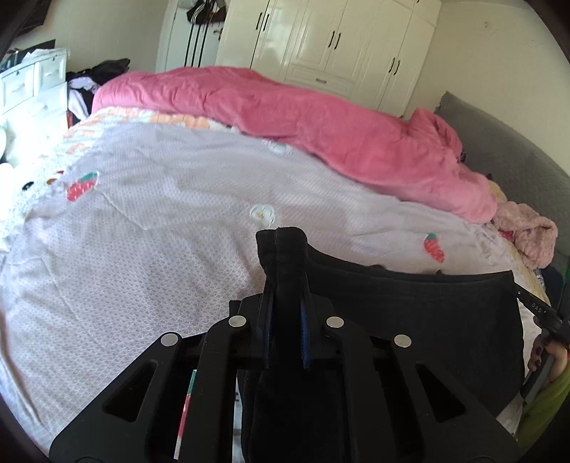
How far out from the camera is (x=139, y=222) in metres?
0.207

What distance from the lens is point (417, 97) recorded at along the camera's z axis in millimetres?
2141

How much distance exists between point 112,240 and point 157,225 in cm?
5.6

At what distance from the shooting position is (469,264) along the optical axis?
1.103 ft

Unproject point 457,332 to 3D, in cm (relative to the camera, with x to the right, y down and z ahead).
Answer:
(21.2, 13.0, 18.3)

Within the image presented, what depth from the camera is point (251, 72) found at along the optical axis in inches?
45.34

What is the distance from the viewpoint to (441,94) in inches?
80.39

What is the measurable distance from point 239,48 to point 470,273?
260.2 cm

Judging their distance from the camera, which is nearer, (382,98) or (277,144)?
(277,144)

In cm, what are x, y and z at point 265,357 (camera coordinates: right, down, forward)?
(-0.6, 4.2, 6.2)

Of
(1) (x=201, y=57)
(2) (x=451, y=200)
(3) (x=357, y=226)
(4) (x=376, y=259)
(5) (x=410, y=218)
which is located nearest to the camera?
(4) (x=376, y=259)

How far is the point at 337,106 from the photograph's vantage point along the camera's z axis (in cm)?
43.8

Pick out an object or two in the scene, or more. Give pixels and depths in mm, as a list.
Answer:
- small black garment (428, 313): 184 mm

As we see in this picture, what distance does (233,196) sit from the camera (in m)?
0.284

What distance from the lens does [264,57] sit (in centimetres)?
185.1

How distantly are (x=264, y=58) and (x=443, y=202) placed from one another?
235.2cm

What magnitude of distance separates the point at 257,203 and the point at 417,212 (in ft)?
1.106

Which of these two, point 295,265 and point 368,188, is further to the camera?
point 368,188
